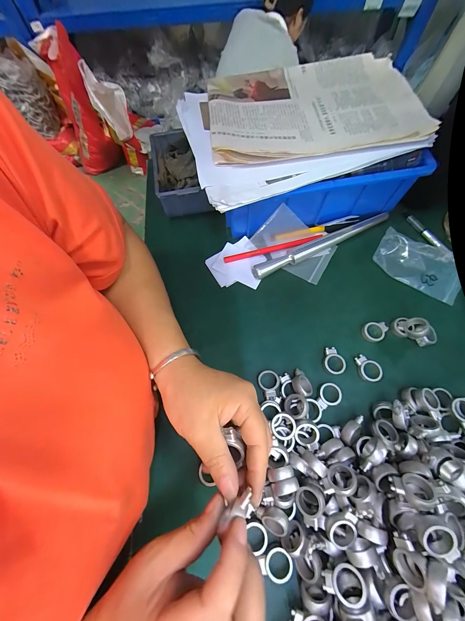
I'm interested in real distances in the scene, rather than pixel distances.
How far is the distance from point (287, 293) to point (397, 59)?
5.377 feet

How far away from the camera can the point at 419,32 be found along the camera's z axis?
3.443 feet

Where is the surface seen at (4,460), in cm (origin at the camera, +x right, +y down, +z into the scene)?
(-11.1, 7.3, 11.6)

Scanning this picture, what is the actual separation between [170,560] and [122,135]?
69.45 inches

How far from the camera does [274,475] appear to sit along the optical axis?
23.6 cm

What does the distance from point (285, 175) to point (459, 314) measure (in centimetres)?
30.3

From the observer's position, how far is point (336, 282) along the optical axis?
13.76 inches

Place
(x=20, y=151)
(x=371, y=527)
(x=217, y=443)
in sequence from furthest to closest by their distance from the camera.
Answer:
(x=371, y=527) > (x=217, y=443) > (x=20, y=151)

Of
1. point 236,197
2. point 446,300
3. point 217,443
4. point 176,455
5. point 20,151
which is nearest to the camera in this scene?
point 20,151

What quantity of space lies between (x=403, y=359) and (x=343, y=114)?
338mm

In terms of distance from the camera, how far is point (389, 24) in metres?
1.146

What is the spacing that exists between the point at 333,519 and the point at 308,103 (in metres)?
0.499

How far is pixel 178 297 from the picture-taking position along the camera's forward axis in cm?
35.3

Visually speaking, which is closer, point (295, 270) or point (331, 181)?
point (331, 181)

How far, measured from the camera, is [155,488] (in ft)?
0.823

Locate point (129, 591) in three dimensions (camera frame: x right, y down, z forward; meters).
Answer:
(-0.066, 0.179, 0.152)

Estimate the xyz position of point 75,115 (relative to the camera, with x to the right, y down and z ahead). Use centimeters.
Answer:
(-107.4, -133.1, 163.4)

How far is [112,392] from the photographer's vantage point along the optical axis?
0.169m

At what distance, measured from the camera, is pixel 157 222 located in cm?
38.8

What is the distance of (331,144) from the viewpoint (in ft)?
1.017

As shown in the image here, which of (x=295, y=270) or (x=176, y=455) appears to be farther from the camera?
(x=295, y=270)

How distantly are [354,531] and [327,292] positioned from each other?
0.854 feet

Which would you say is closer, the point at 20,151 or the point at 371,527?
the point at 20,151
